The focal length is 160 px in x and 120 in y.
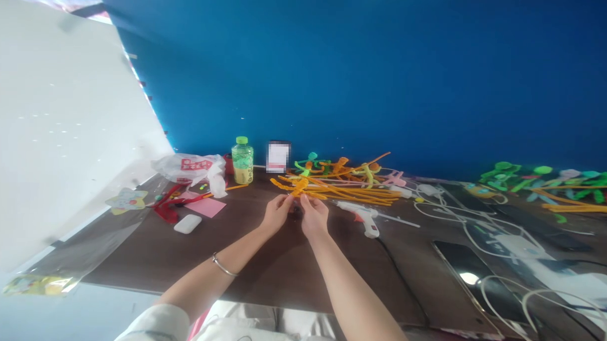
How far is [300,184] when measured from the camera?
37.9 cm

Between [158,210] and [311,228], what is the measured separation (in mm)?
387

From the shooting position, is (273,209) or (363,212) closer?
(273,209)

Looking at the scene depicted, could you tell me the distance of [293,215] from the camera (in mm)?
419

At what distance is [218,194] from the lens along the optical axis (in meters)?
0.386

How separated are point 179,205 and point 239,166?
219 mm

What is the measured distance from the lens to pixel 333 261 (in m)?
0.310

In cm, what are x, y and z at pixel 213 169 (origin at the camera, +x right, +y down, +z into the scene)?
(-25.2, -0.4, 40.3)

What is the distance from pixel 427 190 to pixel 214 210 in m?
0.710

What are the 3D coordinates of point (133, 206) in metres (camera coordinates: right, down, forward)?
(-0.419, 0.119, 0.308)

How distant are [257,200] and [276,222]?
140 mm

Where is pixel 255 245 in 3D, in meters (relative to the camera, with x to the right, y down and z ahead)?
(-0.091, 0.187, 0.286)

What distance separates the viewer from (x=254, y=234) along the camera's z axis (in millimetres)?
298

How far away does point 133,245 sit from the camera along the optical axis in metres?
0.258

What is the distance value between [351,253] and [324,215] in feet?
0.411

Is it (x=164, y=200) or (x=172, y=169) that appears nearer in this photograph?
(x=164, y=200)

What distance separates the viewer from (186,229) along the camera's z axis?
0.306 meters

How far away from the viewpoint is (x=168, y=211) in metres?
0.342

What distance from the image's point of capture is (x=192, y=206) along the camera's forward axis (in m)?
0.380

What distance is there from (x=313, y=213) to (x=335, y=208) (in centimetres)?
15.2

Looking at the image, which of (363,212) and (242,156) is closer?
(242,156)
